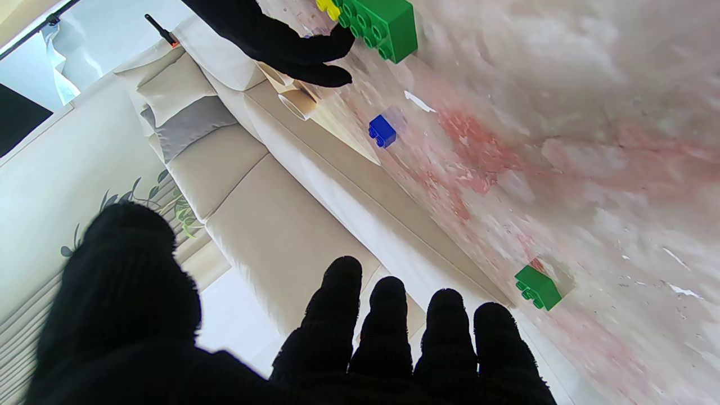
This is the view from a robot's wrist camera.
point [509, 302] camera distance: 50.7 cm
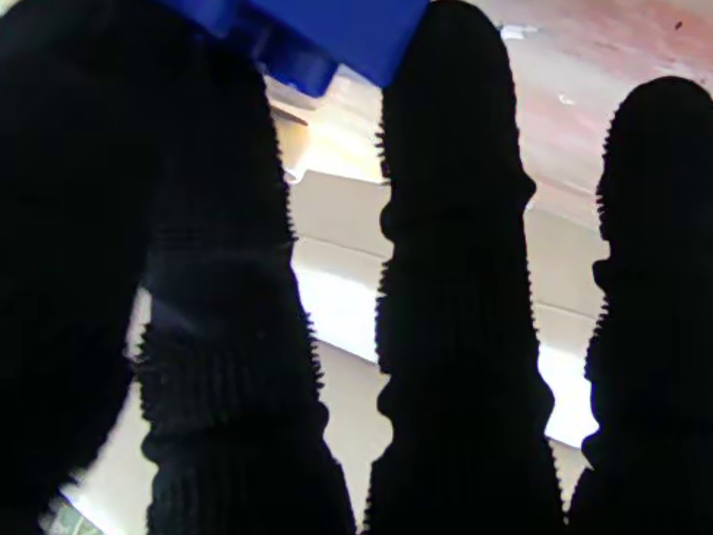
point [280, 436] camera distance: 12.3 cm
